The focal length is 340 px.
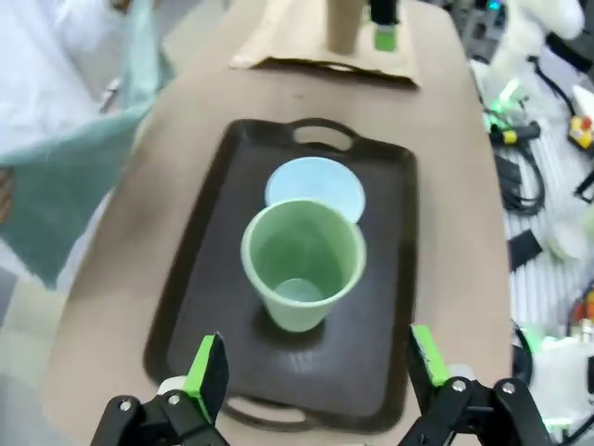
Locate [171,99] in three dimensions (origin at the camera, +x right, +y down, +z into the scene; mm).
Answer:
(-226, -231, 549)

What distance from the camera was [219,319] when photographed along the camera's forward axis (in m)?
0.376

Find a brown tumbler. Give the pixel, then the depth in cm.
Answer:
(345, 22), 54.1 cm

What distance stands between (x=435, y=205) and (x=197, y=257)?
0.340m

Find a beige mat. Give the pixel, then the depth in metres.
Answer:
[279,38], 0.633 metres

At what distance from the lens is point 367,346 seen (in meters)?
0.367

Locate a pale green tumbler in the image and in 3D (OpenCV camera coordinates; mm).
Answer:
(302,265), at (5, 39, 364)

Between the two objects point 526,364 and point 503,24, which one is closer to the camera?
point 526,364

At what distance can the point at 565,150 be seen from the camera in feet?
2.493

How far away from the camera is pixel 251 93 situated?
559 millimetres

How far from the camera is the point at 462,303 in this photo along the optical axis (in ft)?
1.308

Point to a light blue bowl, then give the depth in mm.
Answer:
(316,186), 399 mm

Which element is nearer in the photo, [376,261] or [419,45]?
[376,261]

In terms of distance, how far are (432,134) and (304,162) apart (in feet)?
0.869

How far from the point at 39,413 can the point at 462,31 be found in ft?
11.156

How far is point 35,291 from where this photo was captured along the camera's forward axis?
1.170 meters

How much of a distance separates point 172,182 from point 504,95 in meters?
0.888

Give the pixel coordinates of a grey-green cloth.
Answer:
(75, 186)

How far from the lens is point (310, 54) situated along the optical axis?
611 mm

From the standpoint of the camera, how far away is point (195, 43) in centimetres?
213.3

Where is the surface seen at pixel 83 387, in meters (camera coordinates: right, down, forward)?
(-0.261, 0.194, 0.323)

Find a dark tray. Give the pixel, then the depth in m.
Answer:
(380, 308), 0.389 m
